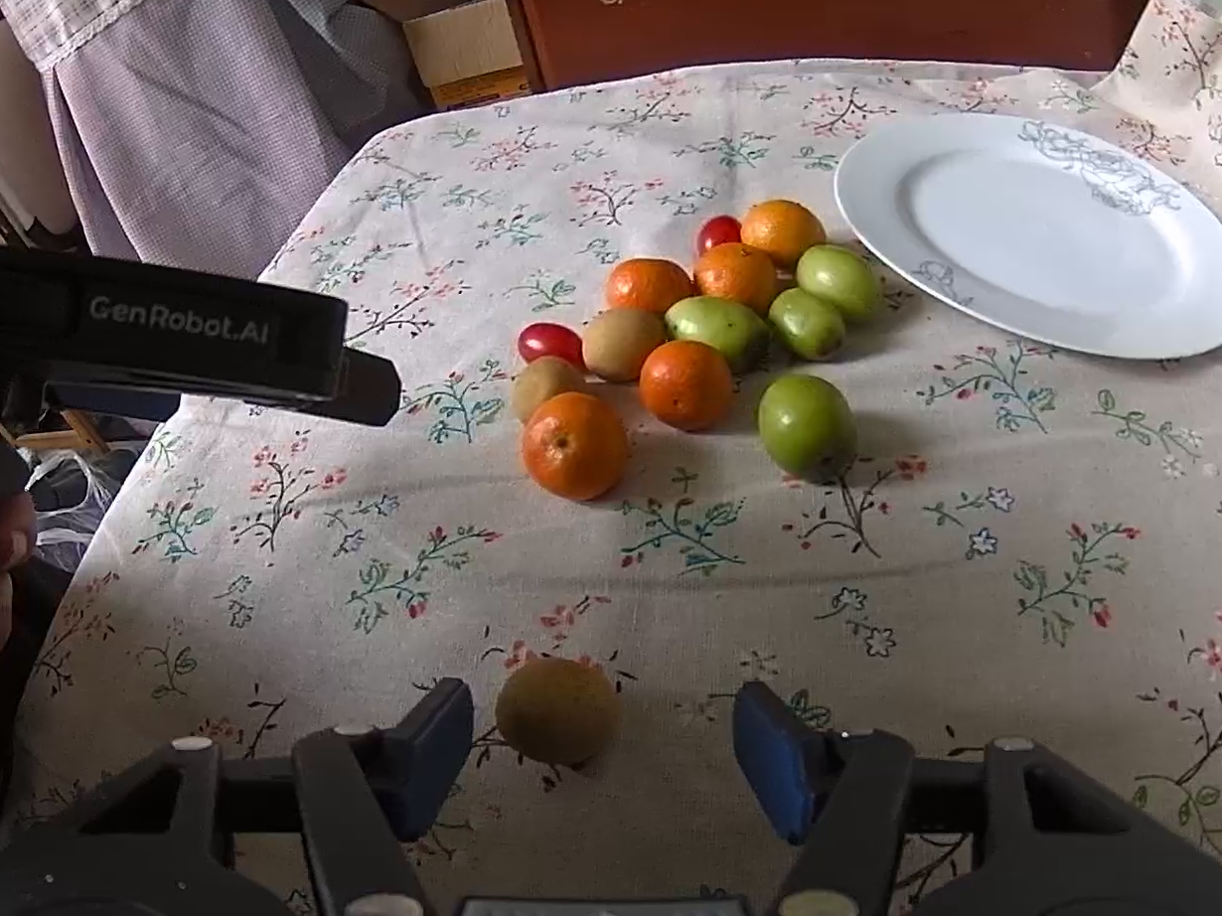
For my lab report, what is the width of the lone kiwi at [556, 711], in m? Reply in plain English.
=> Looks like 0.03 m.
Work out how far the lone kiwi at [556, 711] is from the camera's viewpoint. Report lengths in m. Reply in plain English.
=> 0.15 m.
